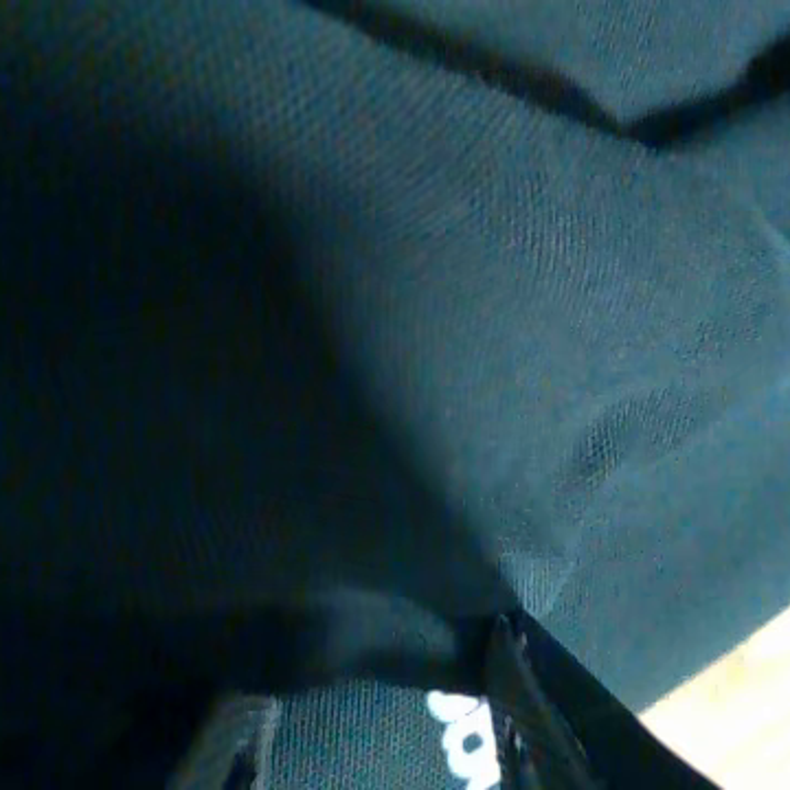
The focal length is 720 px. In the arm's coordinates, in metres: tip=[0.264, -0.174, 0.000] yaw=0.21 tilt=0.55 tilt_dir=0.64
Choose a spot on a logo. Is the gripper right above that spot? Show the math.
Logo: pixel (455, 738)
Going straight down, the gripper lands at: (360, 633)
Error right in the image: about 0.013 m
Error up in the image: about -0.019 m
Image right, in the arm's axes = (cos(yaw), sin(yaw)) = (cos(0.21), sin(0.21)) = (0.978, 0.208)
Image up, in the arm's axes = (-sin(yaw), cos(yaw)) = (-0.208, 0.978)
Move = error right * image right + error up * image up = 0.013 * (0.978, 0.208) + (-0.019) * (-0.208, 0.978) = (0.017, -0.016) m
New position = tip + move = (0.264, -0.174) + (0.017, -0.016) = (0.281, -0.190) m
Length of the move = sqrt(0.017^2 + (-0.016)^2) = 0.023 m
Lined up (within 0.02 m)? 0.023 >= 0.02, so no
